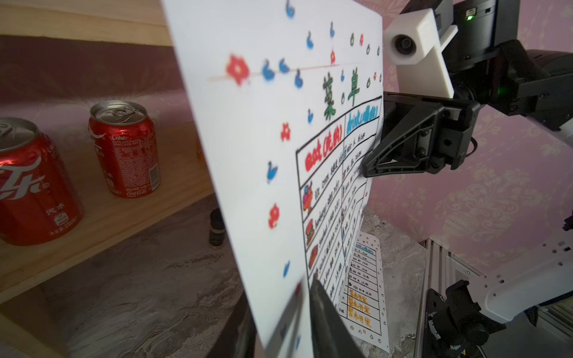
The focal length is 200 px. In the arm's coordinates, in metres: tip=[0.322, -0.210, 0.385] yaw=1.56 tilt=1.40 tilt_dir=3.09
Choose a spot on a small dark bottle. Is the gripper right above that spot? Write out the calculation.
Small dark bottle: at (215, 240)
Going straight down, the gripper lands at: (284, 289)
Offset right in the image ≈ -0.079 m
Offset up in the image ≈ 0.247 m
Image right, in the arm's axes = (cos(yaw), sin(yaw)) = (cos(1.56), sin(1.56)) = (0.011, 1.000)
Image up, in the arm's axes = (-sin(yaw), cos(yaw)) = (-1.000, 0.011)
Move = offset right × image right + offset up × image up = -0.079 × (0.011, 1.000) + 0.247 × (-1.000, 0.011) = (-0.248, -0.076) m
New position = tip + move = (0.322, -0.210) + (-0.248, -0.076) = (0.074, -0.286) m
Distance to move = √((-0.248)² + (-0.076)²) = 0.259 m
Lined up (within 0.02 m)? 0.259 ≥ 0.02, so no
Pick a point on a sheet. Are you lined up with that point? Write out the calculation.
Sheet: at (281, 63)
Going straight down, the gripper lands at: (284, 289)
Offset right in the image ≈ -0.023 m
Offset up in the image ≈ 0.027 m
Image right, in the arm's axes = (cos(yaw), sin(yaw)) = (cos(1.56), sin(1.56)) = (0.011, 1.000)
Image up, in the arm's axes = (-sin(yaw), cos(yaw)) = (-1.000, 0.011)
Move = offset right × image right + offset up × image up = -0.023 × (0.011, 1.000) + 0.027 × (-1.000, 0.011) = (-0.027, -0.023) m
New position = tip + move = (0.322, -0.210) + (-0.027, -0.023) = (0.295, -0.233) m
Distance to move = √((-0.027)² + (-0.023)²) = 0.035 m
Lined up (within 0.02 m)? 0.035 ≥ 0.02, so no
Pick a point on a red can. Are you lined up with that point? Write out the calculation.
Red can: at (122, 129)
Going straight down, the gripper lands at: (284, 289)
Offset right in the image ≈ -0.177 m
Offset up in the image ≈ 0.163 m
Image right, in the arm's axes = (cos(yaw), sin(yaw)) = (cos(1.56), sin(1.56)) = (0.011, 1.000)
Image up, in the arm's axes = (-sin(yaw), cos(yaw)) = (-1.000, 0.011)
Move = offset right × image right + offset up × image up = -0.177 × (0.011, 1.000) + 0.163 × (-1.000, 0.011) = (-0.165, -0.175) m
New position = tip + move = (0.322, -0.210) + (-0.165, -0.175) = (0.157, -0.385) m
Distance to move = √((-0.165)² + (-0.175)²) = 0.241 m
Lined up (within 0.02 m)? 0.241 ≥ 0.02, so no
